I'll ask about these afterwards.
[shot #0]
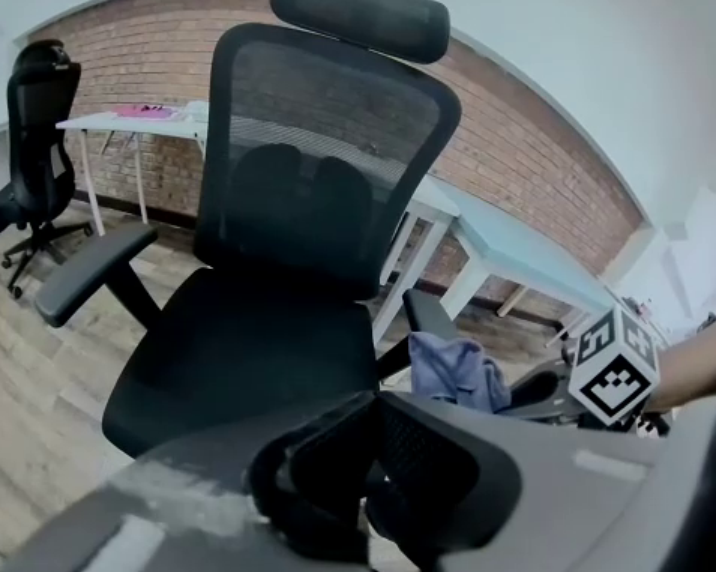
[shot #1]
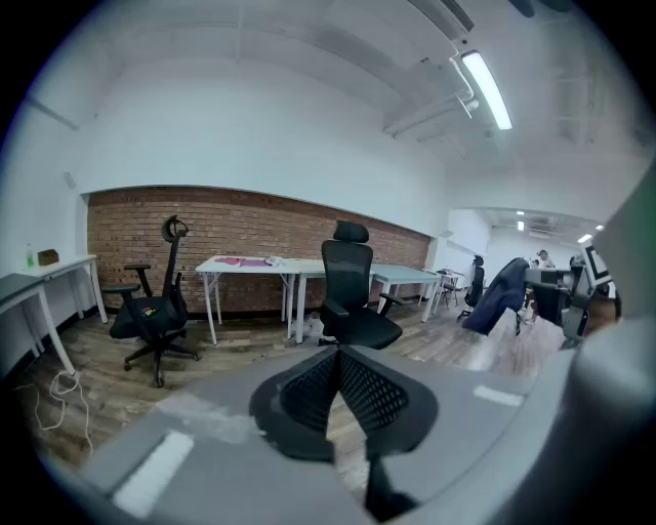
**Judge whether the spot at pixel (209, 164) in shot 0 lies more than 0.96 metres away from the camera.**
Nope.

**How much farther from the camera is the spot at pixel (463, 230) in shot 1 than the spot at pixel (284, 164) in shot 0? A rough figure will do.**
3.05 metres.

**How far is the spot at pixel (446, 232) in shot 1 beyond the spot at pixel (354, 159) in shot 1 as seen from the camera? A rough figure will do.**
~1.05 metres.

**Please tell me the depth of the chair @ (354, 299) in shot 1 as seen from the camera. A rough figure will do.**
~1.29 metres.

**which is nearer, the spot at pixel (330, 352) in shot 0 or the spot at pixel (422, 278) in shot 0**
The spot at pixel (330, 352) in shot 0.

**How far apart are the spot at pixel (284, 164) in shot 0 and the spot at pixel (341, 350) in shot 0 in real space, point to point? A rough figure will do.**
~0.41 metres.

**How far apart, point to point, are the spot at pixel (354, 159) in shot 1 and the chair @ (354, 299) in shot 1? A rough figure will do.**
~1.67 metres.

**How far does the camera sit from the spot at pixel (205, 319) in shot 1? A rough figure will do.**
~1.43 metres.

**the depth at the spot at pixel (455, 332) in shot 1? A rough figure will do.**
~1.87 metres.

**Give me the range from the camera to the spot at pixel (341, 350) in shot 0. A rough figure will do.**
~0.49 metres.

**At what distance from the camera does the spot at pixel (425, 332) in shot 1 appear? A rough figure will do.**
~1.87 metres.

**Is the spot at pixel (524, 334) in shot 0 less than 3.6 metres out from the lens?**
Yep.

